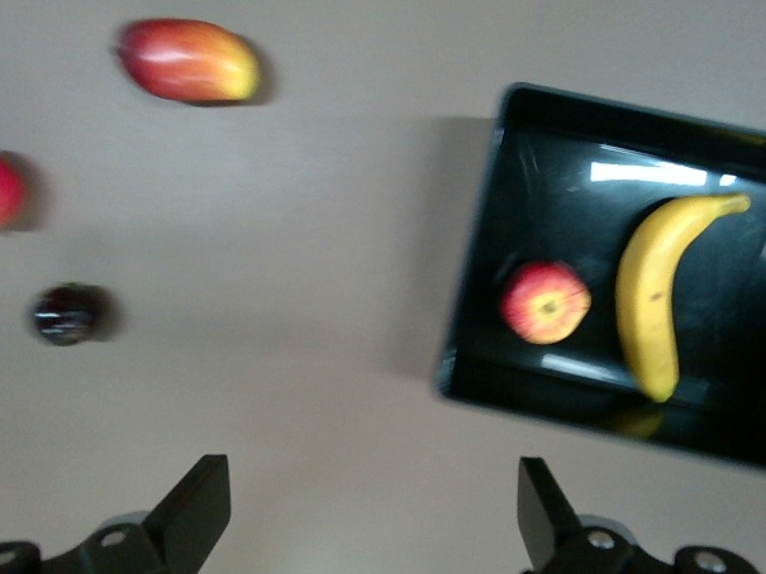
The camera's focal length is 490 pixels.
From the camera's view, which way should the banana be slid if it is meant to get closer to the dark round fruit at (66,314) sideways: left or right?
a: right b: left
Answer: b
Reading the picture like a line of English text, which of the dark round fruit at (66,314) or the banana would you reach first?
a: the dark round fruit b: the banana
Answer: a
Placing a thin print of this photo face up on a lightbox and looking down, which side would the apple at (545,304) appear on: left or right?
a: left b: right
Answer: b
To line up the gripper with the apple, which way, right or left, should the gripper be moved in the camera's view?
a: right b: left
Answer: a
